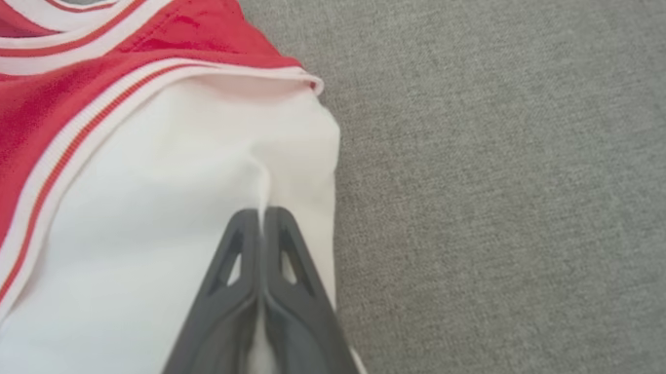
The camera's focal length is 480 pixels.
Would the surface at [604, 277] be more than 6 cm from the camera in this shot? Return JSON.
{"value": true}
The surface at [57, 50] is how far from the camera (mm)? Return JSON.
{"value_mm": 180}
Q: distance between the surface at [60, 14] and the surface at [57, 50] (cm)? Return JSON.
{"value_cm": 2.7}
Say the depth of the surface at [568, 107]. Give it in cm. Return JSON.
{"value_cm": 15.8}
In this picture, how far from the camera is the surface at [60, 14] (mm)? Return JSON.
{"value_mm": 196}
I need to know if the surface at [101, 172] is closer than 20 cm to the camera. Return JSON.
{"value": true}
